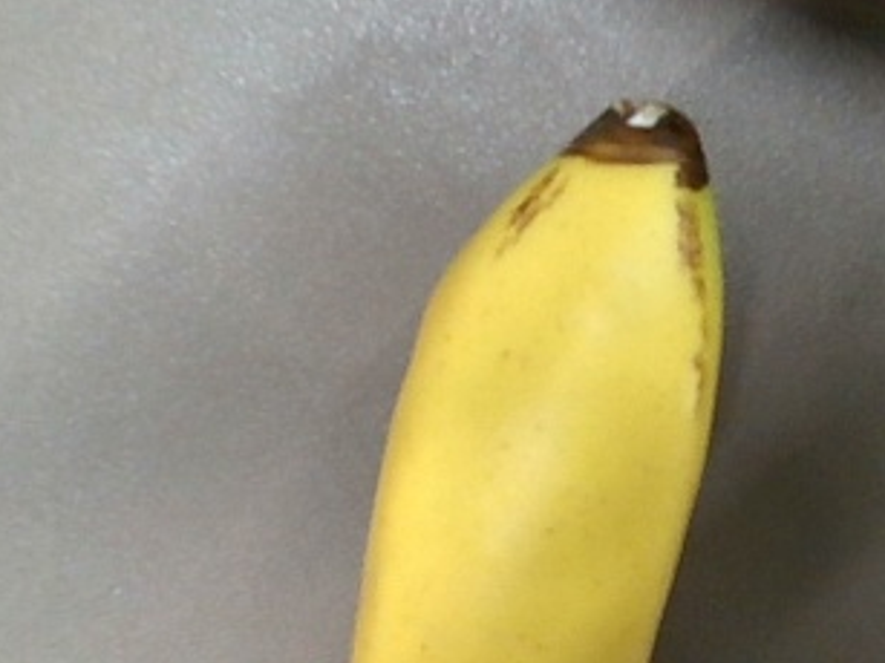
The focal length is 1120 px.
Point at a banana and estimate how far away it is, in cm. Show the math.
Location: (543, 471)
Edges: (363, 584), (653, 645)
Size in the image = sqrt((653 - 363)**2 + (645 - 584)**2) = 296 px
Actual size ~ 3.2 cm
Distance = focal length * actual size / size in the image = 1120 * 3.2 / 296 = 12.1 cm
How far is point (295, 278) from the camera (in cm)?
14.2
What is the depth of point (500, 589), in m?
0.114
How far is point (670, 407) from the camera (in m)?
0.111
